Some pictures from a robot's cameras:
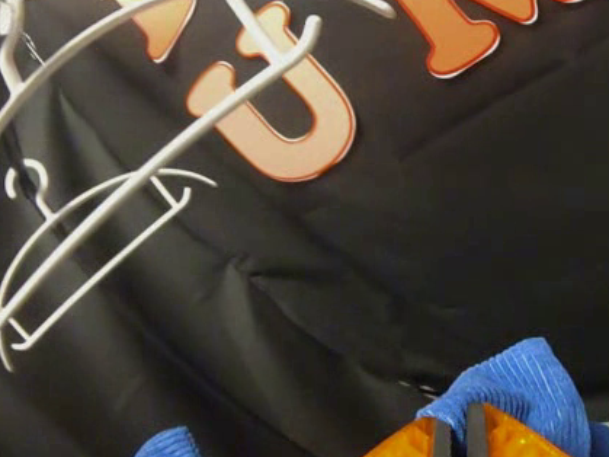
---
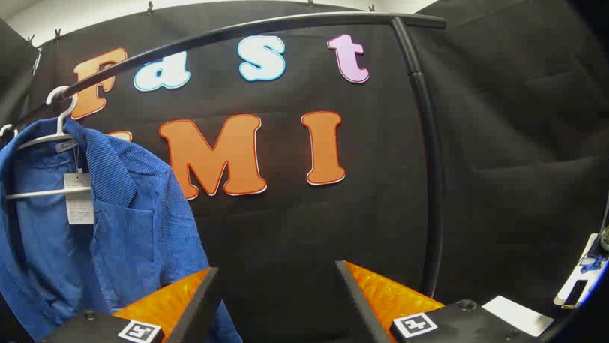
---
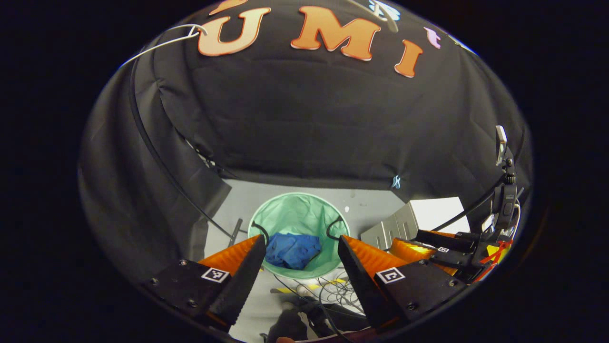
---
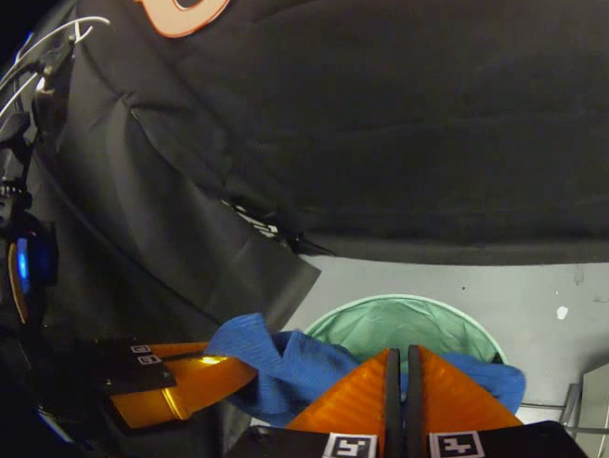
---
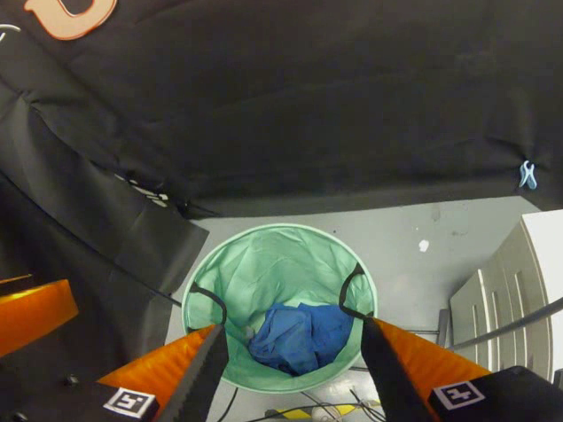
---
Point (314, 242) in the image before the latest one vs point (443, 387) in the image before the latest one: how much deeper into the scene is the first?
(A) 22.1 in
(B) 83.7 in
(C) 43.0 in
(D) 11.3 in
C
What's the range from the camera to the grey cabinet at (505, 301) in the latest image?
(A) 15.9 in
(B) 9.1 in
A
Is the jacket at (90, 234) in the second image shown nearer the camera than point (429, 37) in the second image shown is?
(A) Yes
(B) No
A
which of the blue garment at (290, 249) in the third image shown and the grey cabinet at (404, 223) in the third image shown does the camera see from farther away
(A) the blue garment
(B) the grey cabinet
A
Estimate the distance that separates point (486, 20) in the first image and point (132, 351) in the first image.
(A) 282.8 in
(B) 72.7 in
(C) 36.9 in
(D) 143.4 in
C
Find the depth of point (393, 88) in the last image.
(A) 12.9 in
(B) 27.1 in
B
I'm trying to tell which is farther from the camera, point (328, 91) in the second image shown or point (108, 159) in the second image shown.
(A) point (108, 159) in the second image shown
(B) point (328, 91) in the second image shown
B
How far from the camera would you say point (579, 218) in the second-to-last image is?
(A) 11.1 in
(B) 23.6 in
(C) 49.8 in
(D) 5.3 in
B
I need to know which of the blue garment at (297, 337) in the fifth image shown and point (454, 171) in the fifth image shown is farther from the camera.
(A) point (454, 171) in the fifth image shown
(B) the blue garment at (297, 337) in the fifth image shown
A
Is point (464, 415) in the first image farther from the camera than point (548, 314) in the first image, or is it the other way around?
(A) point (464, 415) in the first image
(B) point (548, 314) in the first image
B
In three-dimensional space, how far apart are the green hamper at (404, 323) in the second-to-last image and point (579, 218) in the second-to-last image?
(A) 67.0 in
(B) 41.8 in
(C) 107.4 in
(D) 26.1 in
D
